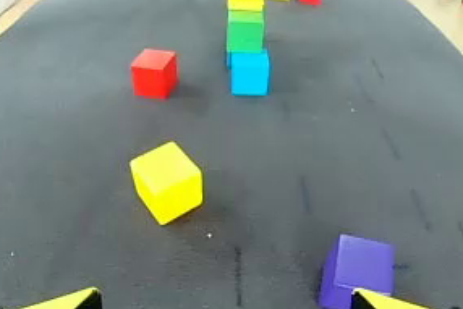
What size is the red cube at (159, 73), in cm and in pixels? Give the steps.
Real size ≈ 3.8 cm
Opposite edges: (131, 73), (177, 73)
Apparent size = 177 - 131 = 46 px
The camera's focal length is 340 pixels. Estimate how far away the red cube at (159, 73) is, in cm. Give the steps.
Distance = focal length · real size / apparent size = 340 · 3.8 / 46 = 28.1 cm
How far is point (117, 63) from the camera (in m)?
0.316
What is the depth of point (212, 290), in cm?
17.2
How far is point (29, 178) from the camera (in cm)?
21.5
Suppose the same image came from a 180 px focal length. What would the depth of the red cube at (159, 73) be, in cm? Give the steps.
Distance = focal length · real size / apparent size = 180 · 3.8 / 46 = 14.9 cm
